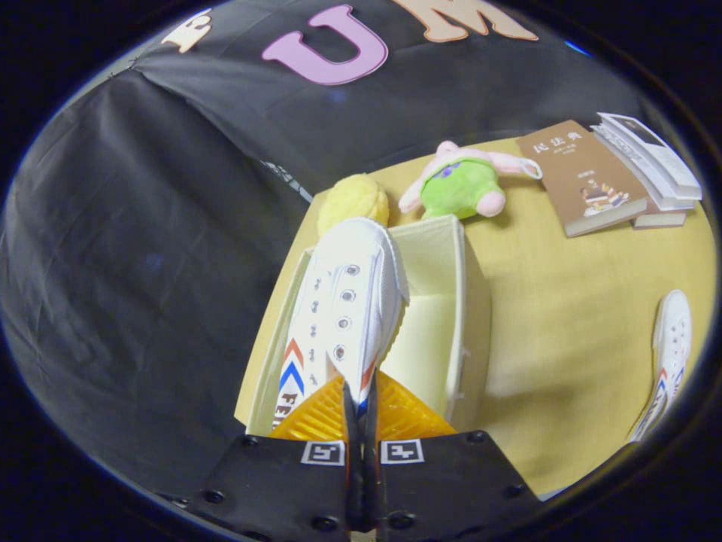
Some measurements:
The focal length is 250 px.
Give me the depth of the spot at (258,147). Reply in plain English. Answer: Roughly 695 mm.
Camera-to-spot at (393,254) range? Reply in plain English. Answer: I'd estimate 149 mm.
What is the distance between the camera and the spot at (553,178)? Reply in plain English. Answer: Roughly 282 mm from the viewpoint.
The spot at (553,178) is how far from the spot at (302,337)? Reply in plain English. Answer: Close to 437 mm.
Let me know the depth of the spot at (559,239). Reply in plain English. Answer: Around 278 mm.
What distance separates the spot at (302,337) from the camera? Reply in plain English. Answer: The camera is 145 mm from the spot at (302,337).
Depth to the spot at (293,233), please. Reply in plain English. Answer: Estimated at 858 mm.
